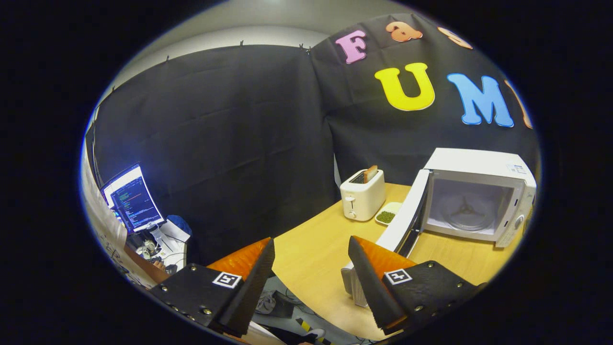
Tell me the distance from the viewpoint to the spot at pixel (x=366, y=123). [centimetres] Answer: 85.6
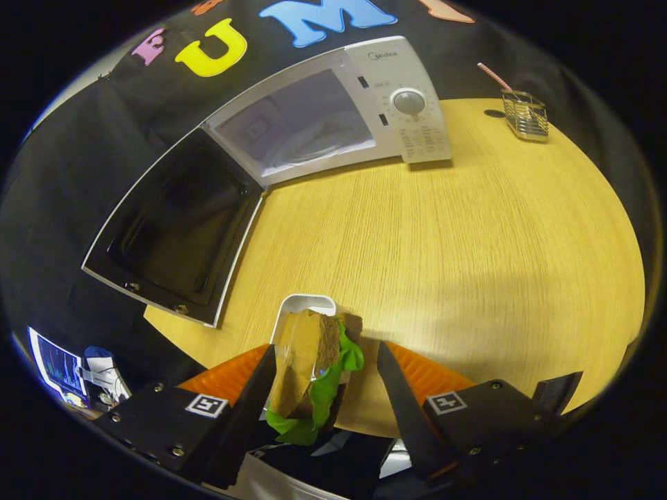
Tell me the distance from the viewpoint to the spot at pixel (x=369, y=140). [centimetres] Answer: 34.7
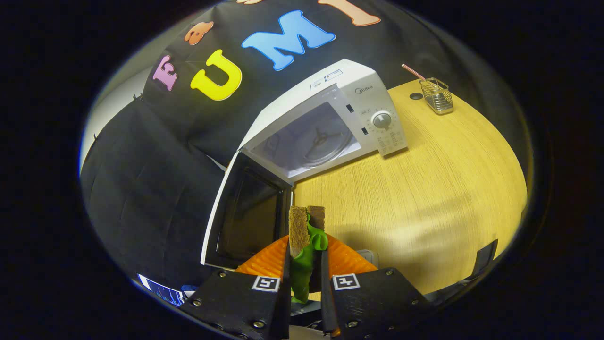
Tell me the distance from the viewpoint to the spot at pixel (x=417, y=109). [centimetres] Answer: 37.0
